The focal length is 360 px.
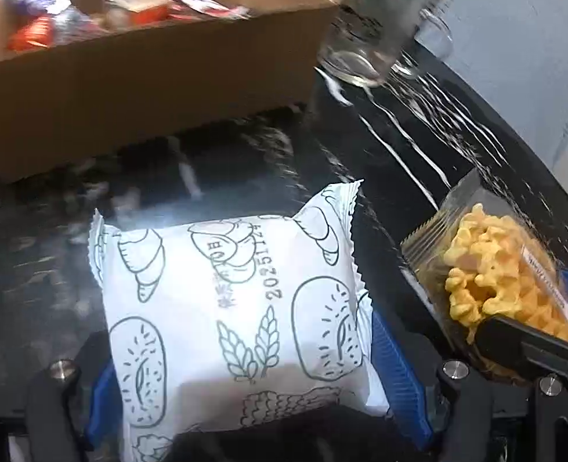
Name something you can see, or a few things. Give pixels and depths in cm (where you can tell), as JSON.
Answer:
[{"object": "white bread packet", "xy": [239, 310], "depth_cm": 7.9}, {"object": "clear glass mug", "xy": [379, 26]}, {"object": "open cardboard box", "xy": [152, 84], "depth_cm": 17.8}, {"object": "worktop", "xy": [448, 159], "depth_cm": 27.2}]

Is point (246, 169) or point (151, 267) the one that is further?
point (246, 169)

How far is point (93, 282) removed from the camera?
0.160m

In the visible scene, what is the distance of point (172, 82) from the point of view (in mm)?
185

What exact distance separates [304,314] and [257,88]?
18.8cm

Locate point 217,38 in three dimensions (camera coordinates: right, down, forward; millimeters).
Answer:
(-35, -106, 173)

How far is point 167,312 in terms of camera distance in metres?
0.079

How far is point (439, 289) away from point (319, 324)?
0.083 metres

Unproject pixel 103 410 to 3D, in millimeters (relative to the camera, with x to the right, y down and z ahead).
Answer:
(-40, 42, 67)

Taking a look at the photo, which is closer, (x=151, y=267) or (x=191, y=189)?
(x=151, y=267)

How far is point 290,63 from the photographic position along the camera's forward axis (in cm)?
22.5

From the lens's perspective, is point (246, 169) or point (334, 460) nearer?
point (334, 460)

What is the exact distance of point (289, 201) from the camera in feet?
0.701

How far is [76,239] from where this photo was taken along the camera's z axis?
0.170m

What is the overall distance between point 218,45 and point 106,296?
0.154 m

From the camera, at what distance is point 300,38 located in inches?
8.23

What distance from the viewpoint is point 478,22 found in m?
0.557

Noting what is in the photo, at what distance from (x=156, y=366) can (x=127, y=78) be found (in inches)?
6.12
